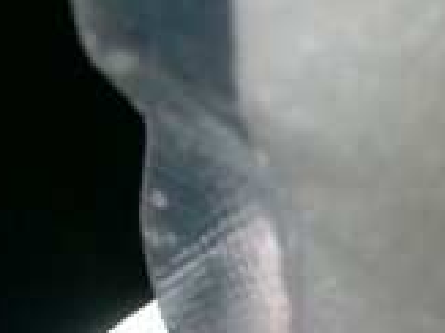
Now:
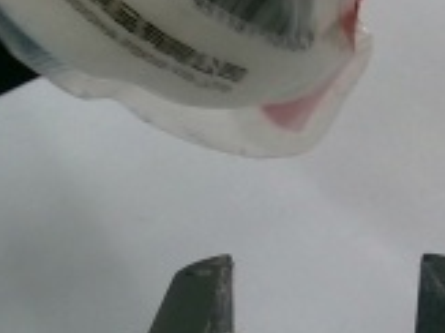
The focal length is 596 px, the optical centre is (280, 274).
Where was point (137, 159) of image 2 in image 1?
out of view
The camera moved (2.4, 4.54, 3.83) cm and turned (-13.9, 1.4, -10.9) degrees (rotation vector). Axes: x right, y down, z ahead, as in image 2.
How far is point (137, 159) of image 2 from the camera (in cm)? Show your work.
Match in image 1: out of view, so can't triangulate
Depth ≈ 31.2 cm
